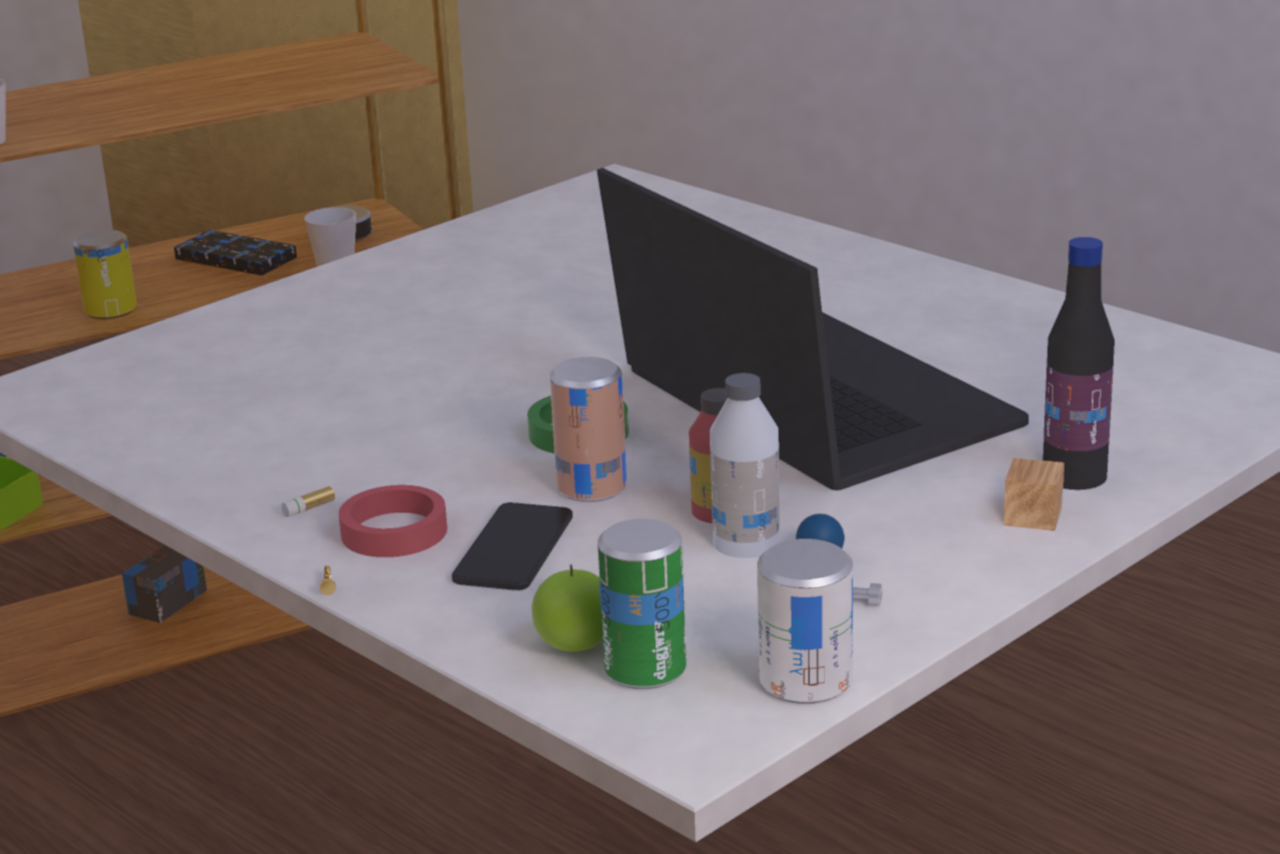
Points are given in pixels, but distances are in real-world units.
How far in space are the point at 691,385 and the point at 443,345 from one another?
33.2 centimetres

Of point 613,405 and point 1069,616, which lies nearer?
point 613,405

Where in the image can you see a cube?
[1033, 494]

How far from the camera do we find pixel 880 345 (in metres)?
2.302

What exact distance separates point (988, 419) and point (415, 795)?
116.0 cm

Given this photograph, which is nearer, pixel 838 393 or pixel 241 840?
pixel 838 393

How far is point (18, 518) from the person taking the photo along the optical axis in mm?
3127

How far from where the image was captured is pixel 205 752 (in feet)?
10.059

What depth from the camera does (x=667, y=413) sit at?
2.198 m

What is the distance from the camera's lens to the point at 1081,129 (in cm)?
393.2

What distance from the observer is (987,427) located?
2.110 m

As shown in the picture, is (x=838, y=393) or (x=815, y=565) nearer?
(x=815, y=565)

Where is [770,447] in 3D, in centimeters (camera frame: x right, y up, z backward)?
(11.2, -1.8, -188.3)

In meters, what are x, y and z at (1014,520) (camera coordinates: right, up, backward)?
(0.334, -0.083, -1.947)

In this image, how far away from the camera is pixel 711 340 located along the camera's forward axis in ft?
6.946

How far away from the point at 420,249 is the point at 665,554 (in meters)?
1.065

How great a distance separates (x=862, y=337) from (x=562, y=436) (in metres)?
0.455

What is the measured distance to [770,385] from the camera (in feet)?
6.729
